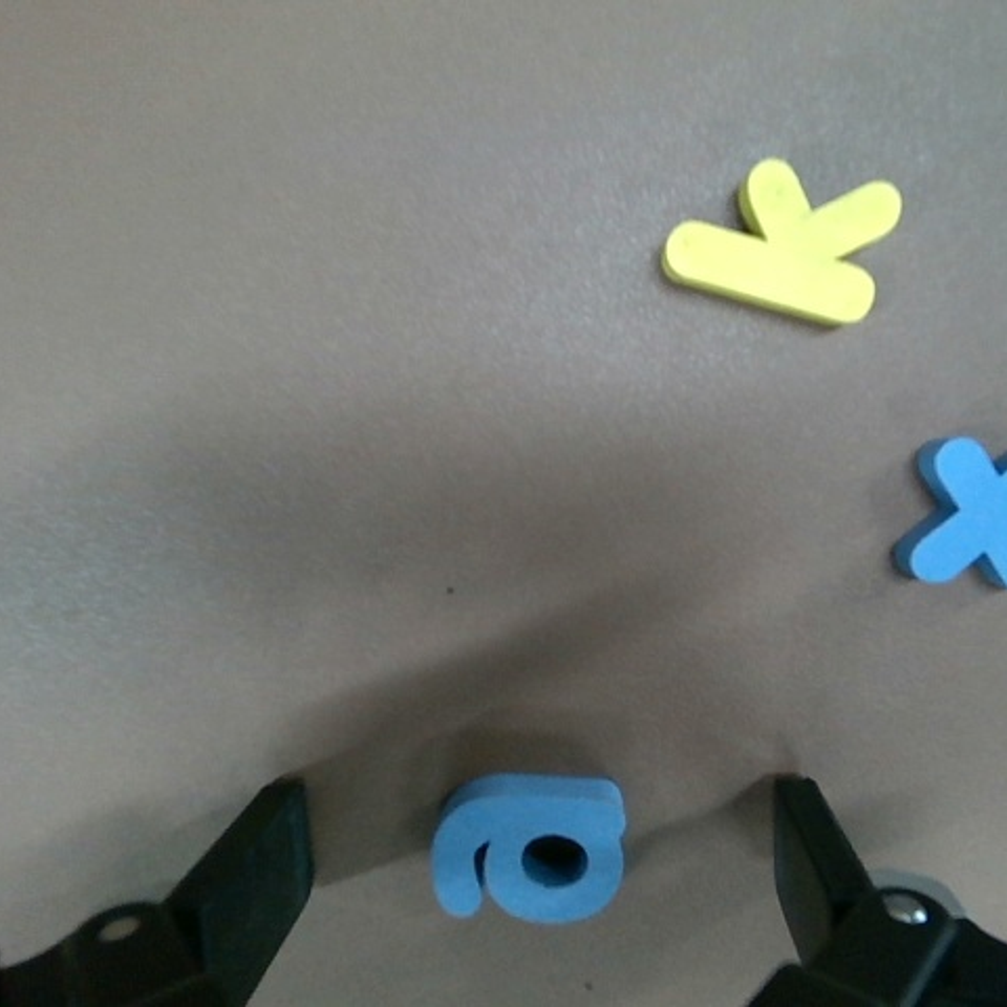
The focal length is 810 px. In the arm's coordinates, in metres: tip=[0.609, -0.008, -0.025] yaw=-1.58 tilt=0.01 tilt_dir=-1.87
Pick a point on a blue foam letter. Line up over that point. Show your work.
Blue foam letter: at (529, 848)
Where the gripper would land: (542, 802)
Error right in the image ≈ -0.001 m
Error up in the image ≈ 0.001 m
Image right, in the arm's axes = (cos(yaw), sin(yaw)) = (cos(-1.58), sin(-1.58)) = (-0.009, -1.000)
Image up, in the arm's axes = (-sin(yaw), cos(yaw)) = (1.000, -0.009)
Move = error right · image right + error up · image up = -0.001 · (-0.009, -1.000) + 0.001 · (1.000, -0.009) = (0.001, 0.001) m
Target = tip + move = (0.609, -0.008) + (0.001, 0.001) = (0.610, -0.007) m
Distance to move = √(0.001² + 0.001²) = 0.001 m
Lined up before moving (within 0.02 m)? 0.001 < 0.02, so yes
